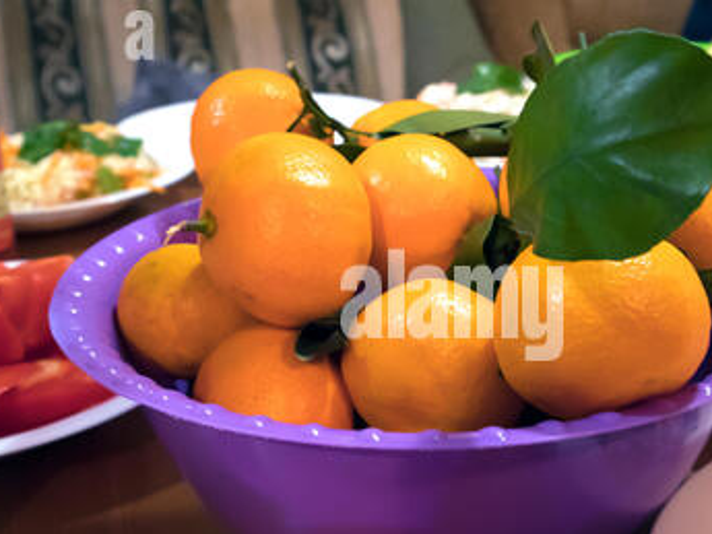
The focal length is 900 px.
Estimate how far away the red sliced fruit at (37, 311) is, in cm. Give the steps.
Edge pixels: (41, 258), (49, 352)
Physical size: about 7.2 cm
Size in the image = sqrt((49 - 41)^2 + (352 - 258)^2) = 94 px
Depth = focal length * physical size / size in the image = 900 * 7.2 / 94 = 68.9 cm
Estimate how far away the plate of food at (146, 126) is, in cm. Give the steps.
Edge pixels: (11, 215), (190, 131)
Physical size: about 23.1 cm
Size in the image = sqrt((190 - 11)^2 + (215 - 131)^2) = 198 px
Depth = focal length * physical size / size in the image = 900 * 23.1 / 198 = 105.0 cm
